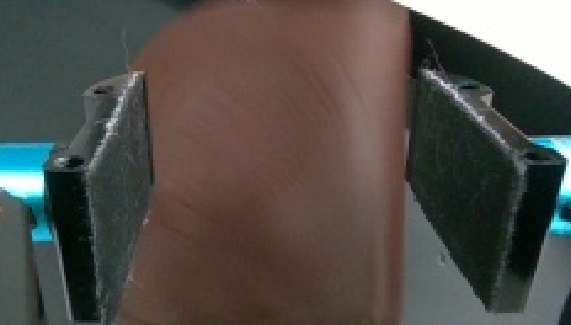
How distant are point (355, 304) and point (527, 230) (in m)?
0.070

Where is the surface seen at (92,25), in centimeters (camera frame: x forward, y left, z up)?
(19.9, 7.5, 5.3)

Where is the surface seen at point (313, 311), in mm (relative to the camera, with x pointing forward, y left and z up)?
(145, -7, -39)

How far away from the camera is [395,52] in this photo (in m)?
0.172

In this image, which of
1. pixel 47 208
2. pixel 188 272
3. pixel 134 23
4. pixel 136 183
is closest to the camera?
pixel 47 208

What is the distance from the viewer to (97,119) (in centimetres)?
8.9

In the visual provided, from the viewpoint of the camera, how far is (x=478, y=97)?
0.328 feet

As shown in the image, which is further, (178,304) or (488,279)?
(178,304)

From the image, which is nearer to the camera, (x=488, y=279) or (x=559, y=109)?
(x=488, y=279)

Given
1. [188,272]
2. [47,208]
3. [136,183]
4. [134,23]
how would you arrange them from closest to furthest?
[47,208]
[136,183]
[188,272]
[134,23]

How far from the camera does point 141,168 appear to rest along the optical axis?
108 mm

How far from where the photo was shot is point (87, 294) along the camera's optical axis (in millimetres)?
81

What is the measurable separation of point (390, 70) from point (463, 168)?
0.258 ft

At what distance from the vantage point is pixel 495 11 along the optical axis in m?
0.219

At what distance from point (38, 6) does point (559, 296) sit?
0.205 meters

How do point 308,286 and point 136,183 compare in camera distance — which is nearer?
point 136,183

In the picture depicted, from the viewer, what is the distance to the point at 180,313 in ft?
0.477

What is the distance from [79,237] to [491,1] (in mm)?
199

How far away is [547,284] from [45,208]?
13.4 centimetres

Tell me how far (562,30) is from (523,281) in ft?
0.526

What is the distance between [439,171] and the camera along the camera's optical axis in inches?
4.19

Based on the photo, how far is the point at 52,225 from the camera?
77 mm

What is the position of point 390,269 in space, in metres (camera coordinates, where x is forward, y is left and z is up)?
(0.151, -0.028, -0.029)
